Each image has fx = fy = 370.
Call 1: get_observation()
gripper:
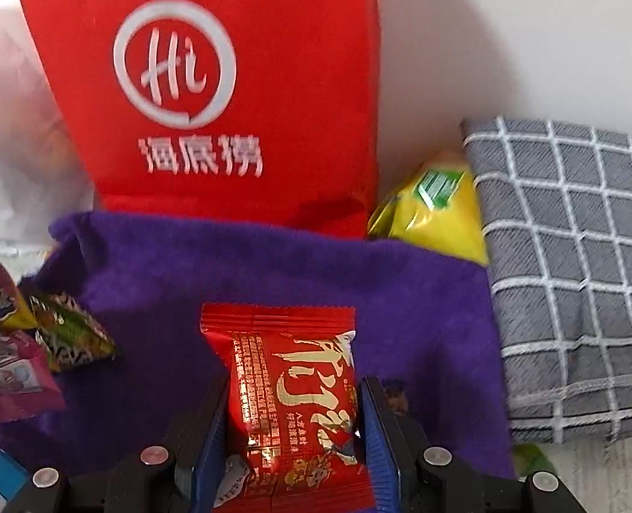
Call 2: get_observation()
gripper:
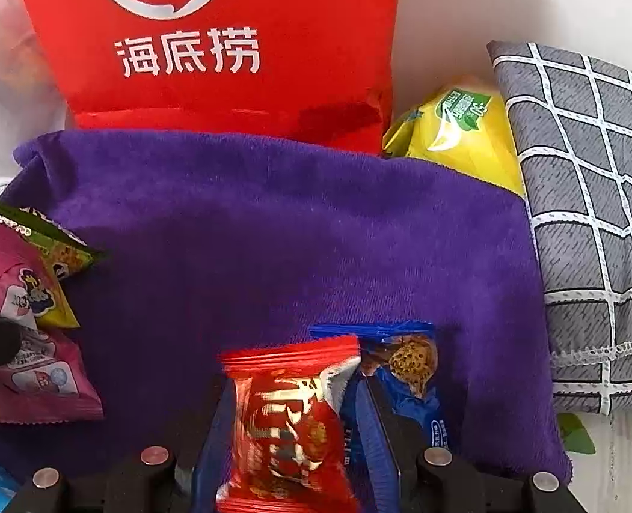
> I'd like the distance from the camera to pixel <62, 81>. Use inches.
7.8 inches
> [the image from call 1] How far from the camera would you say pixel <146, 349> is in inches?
8.9 inches
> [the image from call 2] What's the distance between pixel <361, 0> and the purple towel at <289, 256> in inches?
5.3 inches
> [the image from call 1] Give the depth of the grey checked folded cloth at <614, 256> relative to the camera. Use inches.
8.1 inches
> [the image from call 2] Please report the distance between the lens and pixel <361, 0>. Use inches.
5.5 inches
